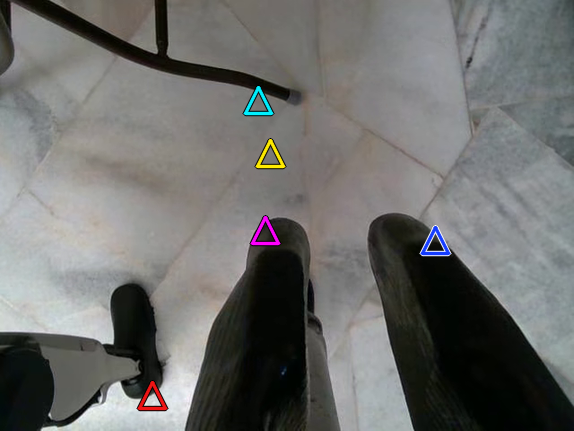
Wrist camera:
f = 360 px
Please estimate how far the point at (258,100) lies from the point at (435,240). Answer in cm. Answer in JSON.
{"answer_cm": 62}
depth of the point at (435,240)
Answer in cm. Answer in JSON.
{"answer_cm": 8}
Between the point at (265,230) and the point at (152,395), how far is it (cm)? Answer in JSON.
{"answer_cm": 66}
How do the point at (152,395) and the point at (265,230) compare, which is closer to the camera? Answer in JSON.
{"answer": "point at (265,230)"}
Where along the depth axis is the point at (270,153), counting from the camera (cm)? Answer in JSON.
{"answer_cm": 65}
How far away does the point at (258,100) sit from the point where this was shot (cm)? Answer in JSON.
{"answer_cm": 66}
